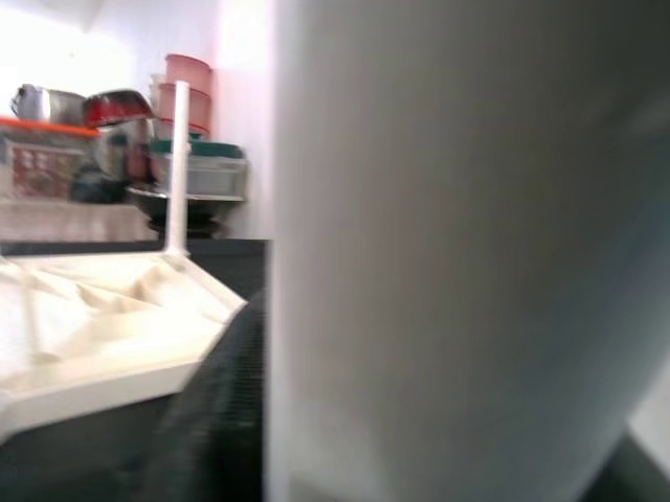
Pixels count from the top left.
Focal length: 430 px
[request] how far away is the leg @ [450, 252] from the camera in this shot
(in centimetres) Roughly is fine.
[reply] 6
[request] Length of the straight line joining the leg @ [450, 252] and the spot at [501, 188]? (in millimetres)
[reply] 12
